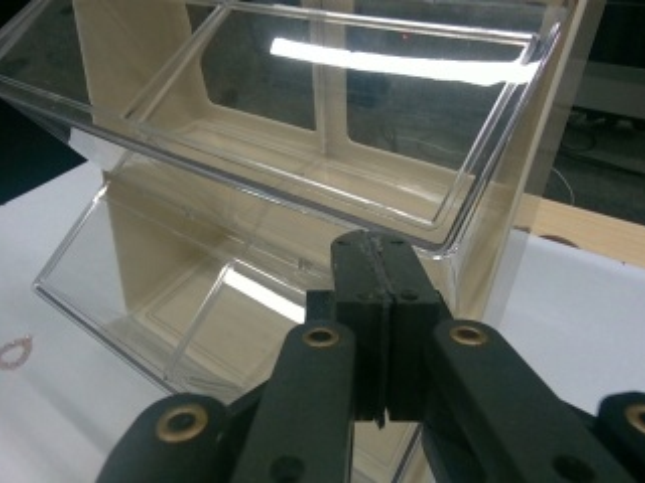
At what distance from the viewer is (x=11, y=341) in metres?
0.359

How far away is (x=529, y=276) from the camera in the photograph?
1.222 ft

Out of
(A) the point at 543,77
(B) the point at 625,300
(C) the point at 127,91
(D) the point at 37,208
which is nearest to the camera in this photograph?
(A) the point at 543,77

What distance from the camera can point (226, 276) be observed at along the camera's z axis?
39.1 cm

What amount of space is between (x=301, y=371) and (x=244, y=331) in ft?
0.967

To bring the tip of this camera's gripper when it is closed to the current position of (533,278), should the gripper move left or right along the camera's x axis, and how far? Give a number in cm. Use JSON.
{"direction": "right", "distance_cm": 17.0}

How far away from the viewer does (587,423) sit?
6.1cm

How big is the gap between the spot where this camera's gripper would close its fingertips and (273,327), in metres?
0.248

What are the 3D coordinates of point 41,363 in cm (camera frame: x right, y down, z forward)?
(-21.9, 9.5, 34.2)

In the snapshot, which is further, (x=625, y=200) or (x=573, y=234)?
(x=625, y=200)

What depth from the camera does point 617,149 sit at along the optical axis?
165.9cm

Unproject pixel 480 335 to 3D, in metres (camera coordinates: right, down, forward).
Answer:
(0.026, 0.015, 0.071)

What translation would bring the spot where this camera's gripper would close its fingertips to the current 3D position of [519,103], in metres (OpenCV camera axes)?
(0.046, -0.046, 0.011)

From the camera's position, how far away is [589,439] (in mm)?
50

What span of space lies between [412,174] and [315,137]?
0.070 m

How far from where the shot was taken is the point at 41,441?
293 mm

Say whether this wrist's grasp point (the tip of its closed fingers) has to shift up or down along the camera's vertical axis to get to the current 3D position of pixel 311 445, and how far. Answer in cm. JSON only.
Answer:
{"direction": "down", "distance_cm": 1.7}

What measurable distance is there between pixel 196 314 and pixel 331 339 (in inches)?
12.22

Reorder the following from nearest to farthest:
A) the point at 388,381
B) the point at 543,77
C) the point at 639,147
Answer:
1. the point at 388,381
2. the point at 543,77
3. the point at 639,147

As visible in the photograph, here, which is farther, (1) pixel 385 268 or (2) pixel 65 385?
(2) pixel 65 385

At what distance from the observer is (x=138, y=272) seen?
352 mm

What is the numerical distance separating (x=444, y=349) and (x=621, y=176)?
71.60 inches

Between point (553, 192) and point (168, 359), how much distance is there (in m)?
1.487

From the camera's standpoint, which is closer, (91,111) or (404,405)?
(404,405)

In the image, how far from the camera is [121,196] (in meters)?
0.311

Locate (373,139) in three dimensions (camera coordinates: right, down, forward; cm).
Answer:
(3.1, -6.1, 26.3)

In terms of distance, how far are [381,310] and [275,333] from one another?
27.4cm
